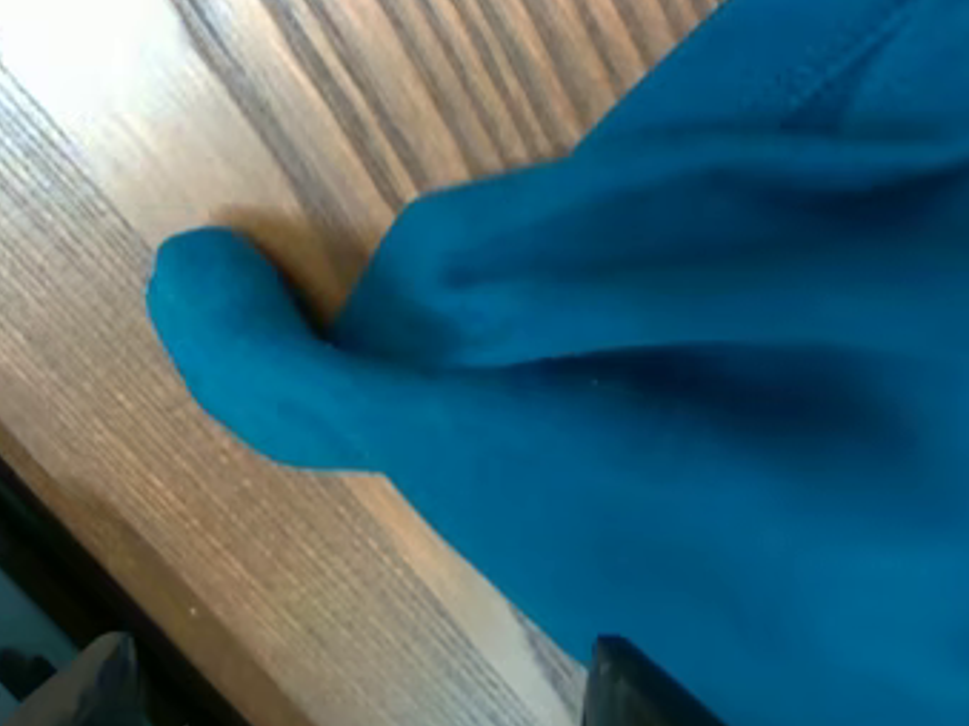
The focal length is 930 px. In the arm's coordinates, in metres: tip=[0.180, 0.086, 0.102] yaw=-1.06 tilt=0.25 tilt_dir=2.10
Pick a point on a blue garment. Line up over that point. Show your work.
Blue garment: at (804, 375)
Going straight down, the gripper lands at: (493, 304)
Gap right in the image ≈ 0.062 m
Gap up in the image ≈ -0.012 m
Image right, in the arm's axes = (cos(yaw), sin(yaw)) = (cos(-1.06), sin(-1.06)) = (0.489, -0.872)
Image up, in the arm's axes = (-sin(yaw), cos(yaw)) = (0.872, 0.489)
Move = gap right × image right + gap up × image up = 0.062 × (0.489, -0.872) + (-0.012) × (0.872, 0.489) = (0.020, -0.060) m
New position = tip + move = (0.180, 0.086) + (0.020, -0.060) = (0.200, 0.026) m
Distance to move = √(0.020² + (-0.060)²) = 0.063 m
Lined up before moving (within 0.02 m)? 0.063 ≥ 0.02, so no
